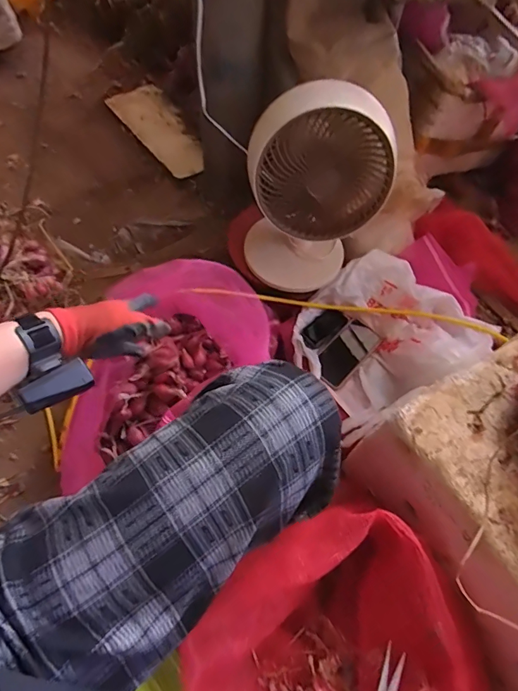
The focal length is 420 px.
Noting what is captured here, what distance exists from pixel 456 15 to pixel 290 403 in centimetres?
143.4

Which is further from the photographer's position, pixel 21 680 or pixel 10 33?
pixel 10 33

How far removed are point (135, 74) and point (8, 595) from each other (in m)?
1.718

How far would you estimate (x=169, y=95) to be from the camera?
145.2 cm

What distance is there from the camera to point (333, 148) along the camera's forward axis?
0.667 meters

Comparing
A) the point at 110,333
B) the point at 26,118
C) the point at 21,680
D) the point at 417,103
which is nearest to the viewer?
the point at 21,680

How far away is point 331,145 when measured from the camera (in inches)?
25.92

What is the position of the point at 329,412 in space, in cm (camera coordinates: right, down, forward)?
(6.9, 6.6, 41.0)

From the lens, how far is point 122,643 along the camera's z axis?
1.126 ft

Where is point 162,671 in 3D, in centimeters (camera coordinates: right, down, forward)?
(-13.7, 46.6, 60.0)

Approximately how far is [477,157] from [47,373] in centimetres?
135.7

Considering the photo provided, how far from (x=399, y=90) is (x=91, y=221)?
35.42 inches

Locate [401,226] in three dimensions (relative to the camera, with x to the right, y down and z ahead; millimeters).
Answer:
(317, -264, 937)

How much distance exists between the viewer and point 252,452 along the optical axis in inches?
14.72

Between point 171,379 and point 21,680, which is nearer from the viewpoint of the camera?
point 21,680

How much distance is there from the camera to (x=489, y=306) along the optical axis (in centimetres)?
102.6

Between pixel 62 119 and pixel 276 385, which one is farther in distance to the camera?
pixel 62 119

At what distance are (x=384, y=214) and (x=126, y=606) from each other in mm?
839

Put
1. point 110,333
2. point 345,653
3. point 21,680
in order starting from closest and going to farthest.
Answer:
point 21,680
point 110,333
point 345,653

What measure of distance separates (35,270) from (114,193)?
0.539 metres

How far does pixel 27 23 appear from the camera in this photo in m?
1.681

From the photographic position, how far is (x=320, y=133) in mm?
637

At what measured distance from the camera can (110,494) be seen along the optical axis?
0.361 metres
